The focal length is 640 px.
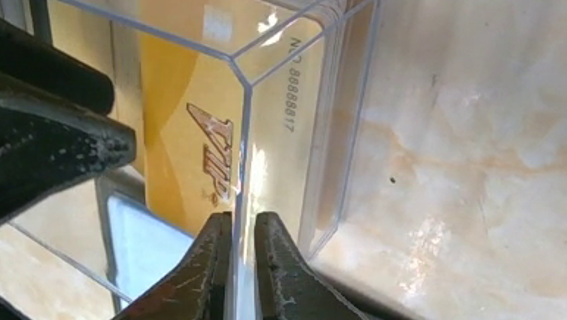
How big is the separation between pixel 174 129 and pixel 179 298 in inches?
3.78

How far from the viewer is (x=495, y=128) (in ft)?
0.542

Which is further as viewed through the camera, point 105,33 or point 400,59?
point 105,33

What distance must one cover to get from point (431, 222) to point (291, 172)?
0.166 ft

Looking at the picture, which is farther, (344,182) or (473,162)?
(344,182)

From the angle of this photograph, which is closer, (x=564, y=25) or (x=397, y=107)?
(x=564, y=25)

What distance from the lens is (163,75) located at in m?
0.174

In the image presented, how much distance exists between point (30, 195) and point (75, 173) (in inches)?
0.53

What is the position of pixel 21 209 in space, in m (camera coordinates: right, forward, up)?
(-0.073, 0.175, -0.014)

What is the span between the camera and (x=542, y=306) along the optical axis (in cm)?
18.6

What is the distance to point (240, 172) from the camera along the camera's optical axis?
16.4 centimetres

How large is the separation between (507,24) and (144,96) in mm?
99

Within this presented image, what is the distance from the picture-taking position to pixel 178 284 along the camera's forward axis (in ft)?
0.324

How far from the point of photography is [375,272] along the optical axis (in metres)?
0.216

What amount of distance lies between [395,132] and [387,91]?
13 mm

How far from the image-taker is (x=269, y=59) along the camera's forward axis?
151 millimetres

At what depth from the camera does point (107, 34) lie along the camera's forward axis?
0.651 ft

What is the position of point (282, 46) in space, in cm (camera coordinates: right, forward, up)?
(0.0, 14.8, 2.7)

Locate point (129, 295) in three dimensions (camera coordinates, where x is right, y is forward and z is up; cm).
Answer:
(-7.3, 30.0, -6.4)

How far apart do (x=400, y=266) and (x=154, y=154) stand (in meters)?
0.086

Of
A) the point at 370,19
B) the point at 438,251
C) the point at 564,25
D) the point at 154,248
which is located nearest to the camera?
the point at 564,25

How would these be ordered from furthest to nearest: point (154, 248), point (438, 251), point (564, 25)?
point (154, 248) → point (438, 251) → point (564, 25)

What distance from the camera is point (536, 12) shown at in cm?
14.5
